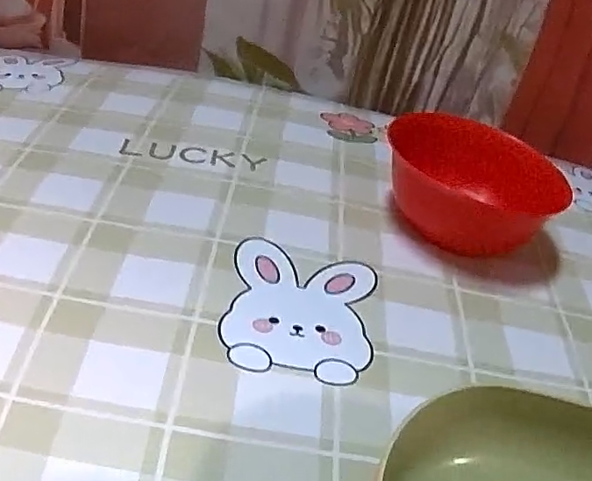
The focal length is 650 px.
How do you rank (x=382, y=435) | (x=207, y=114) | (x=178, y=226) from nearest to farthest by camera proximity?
1. (x=382, y=435)
2. (x=178, y=226)
3. (x=207, y=114)

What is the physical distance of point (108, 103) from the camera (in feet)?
1.483

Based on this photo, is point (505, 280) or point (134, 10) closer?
point (505, 280)

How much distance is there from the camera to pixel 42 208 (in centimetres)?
33.9

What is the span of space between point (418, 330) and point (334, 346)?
0.046m

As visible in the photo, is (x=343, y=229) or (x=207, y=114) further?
(x=207, y=114)

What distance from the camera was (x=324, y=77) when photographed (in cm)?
55.8

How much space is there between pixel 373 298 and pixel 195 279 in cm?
8.7

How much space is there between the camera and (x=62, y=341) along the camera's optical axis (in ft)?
0.868

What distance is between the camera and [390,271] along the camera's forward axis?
1.136ft

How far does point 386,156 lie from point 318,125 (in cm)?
5.6

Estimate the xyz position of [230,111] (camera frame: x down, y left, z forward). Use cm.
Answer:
(-9.3, 4.7, 46.9)

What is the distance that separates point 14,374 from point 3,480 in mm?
51

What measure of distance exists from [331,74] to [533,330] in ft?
1.010

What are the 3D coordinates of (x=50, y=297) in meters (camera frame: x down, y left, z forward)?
(0.023, 0.111, 0.285)

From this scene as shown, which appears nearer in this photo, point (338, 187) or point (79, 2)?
point (338, 187)

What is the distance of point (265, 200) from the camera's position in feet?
1.243

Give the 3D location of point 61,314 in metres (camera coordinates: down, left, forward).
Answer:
(0.030, 0.103, 0.278)

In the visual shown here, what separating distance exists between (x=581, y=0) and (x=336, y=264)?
329 mm

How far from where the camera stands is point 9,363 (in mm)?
250

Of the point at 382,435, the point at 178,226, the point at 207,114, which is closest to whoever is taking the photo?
the point at 382,435

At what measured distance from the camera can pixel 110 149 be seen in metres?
0.399

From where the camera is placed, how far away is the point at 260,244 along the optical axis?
1.131ft
